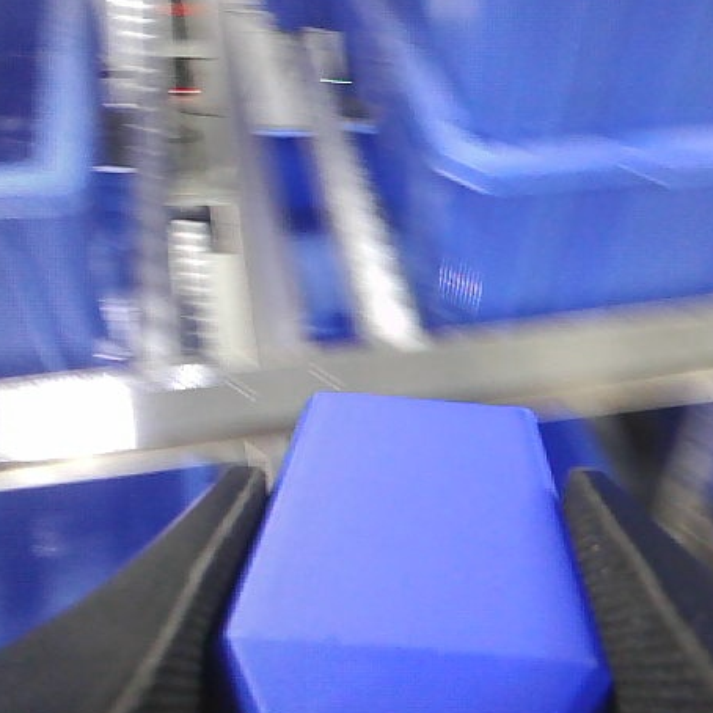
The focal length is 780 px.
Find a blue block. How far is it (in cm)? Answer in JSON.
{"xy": [410, 600], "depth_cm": 9.0}
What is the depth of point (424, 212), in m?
0.59
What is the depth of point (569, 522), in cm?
10.8
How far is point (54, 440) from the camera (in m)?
0.55
